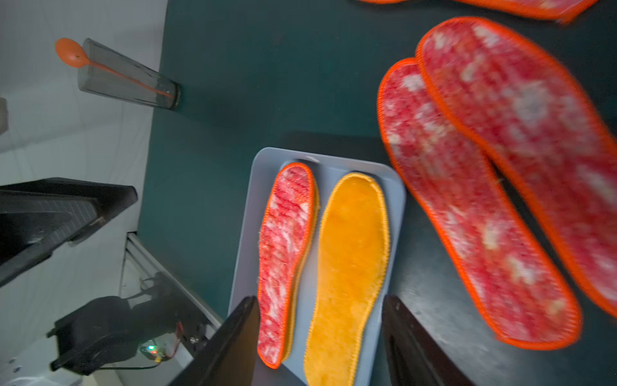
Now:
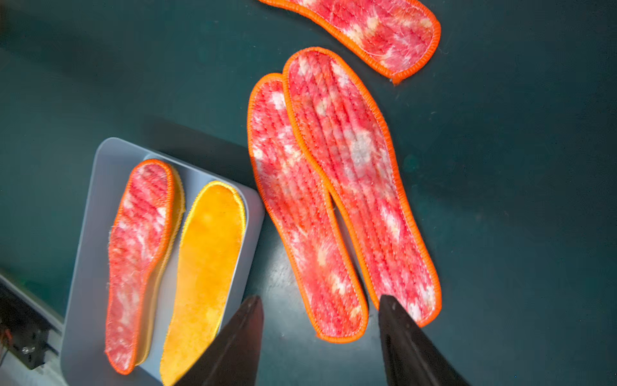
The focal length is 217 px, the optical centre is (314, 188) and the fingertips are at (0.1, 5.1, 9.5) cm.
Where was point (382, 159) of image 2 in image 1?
[568, 109]
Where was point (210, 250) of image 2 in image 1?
[350, 241]
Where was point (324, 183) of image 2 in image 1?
[482, 152]
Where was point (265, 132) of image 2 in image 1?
[400, 116]
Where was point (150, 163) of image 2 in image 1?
[291, 166]
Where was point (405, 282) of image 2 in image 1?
out of view
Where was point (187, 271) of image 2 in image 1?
[328, 263]
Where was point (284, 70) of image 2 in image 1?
[417, 51]
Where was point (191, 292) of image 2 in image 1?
[334, 285]
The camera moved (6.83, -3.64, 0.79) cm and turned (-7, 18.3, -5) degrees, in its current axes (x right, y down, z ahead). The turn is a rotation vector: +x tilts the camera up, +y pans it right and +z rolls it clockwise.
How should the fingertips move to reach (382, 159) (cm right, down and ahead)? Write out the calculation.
In image 1: (568, 109)
Lens distortion: small
Without the rotation = (568, 109) rotated by (7, -18.3, 5) degrees = (456, 117)
Disparity in x = 456 - 382 = 74 px
Pixels from centre = 456 - 314 = 142 px
Depth = (focal length × move right - pixels from centre × move ahead) / disparity = (217 × 6.83 - 142 × 0.79) / 74 = (1482.11 - 112.18) / 74 = 1369.93 / 74 = 18.5 cm
Right of the camera ≈ 5.8 cm
Down from the camera ≈ -2.2 cm
Offset = (right, down, depth) - fingertips = (5.8, -2.2, 18.5) - (0.1, 5.1, 9.5) = (5.7, -7.3, 9.0) cm
Is that point where the fingertips would close? no
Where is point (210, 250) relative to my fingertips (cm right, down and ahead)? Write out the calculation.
In image 1: (350, 241)
Lens distortion: small
Without the rotation = (350, 241) rotated by (7, -18.3, 5) degrees = (277, 213)
Disparity in x = 277 - 210 = 67 px
Pixels from centre = 277 - 314 = -37 px
Depth = (focal length × move right - pixels from centre × move ahead) / disparity = (217 × 6.83 - (-37) × 0.79) / 67 = (1482.11 - (-29.23)) / 67 = 1511.34 / 67 = 22.6 cm
Right of the camera ≈ -10.9 cm
Down from the camera ≈ 6.1 cm
Offset = (right, down, depth) - fingertips = (-10.9, 6.1, 22.6) - (0.1, 5.1, 9.5) = (-11.0, 1.0, 13.1) cm
Is that point where the fingertips would close? no
